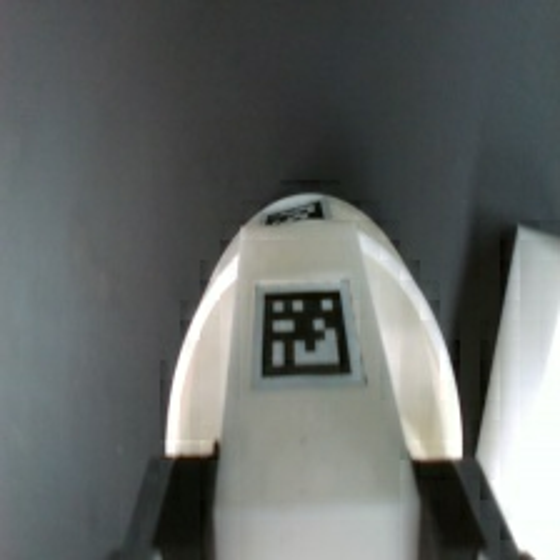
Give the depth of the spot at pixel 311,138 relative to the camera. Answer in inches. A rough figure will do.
6 inches

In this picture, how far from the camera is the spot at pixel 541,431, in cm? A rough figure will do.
13 centimeters

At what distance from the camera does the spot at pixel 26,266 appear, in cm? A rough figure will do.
16 centimeters

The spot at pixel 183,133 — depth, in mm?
150 millimeters

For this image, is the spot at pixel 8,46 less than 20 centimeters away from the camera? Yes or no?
yes

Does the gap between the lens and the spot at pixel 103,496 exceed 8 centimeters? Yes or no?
yes

